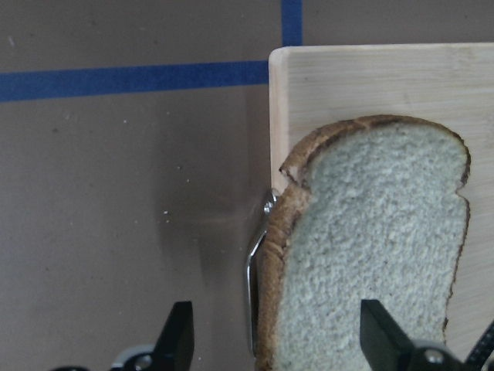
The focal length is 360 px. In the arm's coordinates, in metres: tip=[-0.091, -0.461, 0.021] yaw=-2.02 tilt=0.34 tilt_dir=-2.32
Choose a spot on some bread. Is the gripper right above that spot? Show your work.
Bread: at (369, 218)
Where the gripper would land: (274, 314)
Offset right in the picture: about 0.047 m
Offset up in the picture: about 0.039 m
Picture right, in the arm's axes = (cos(yaw), sin(yaw)) = (cos(-2.02), sin(-2.02)) = (-0.434, -0.901)
Picture up, in the arm's axes = (-sin(yaw), cos(yaw)) = (0.901, -0.434)
Move = offset right * picture right + offset up * picture up = 0.047 * (-0.434, -0.901) + 0.039 * (0.901, -0.434) = (0.015, -0.059) m
Target = tip + move = (-0.091, -0.461) + (0.015, -0.059) = (-0.076, -0.520) m
Distance to move = sqrt(0.015^2 + (-0.059)^2) = 0.061 m
Lined up (within 0.02 m)? 0.061 >= 0.02, so no
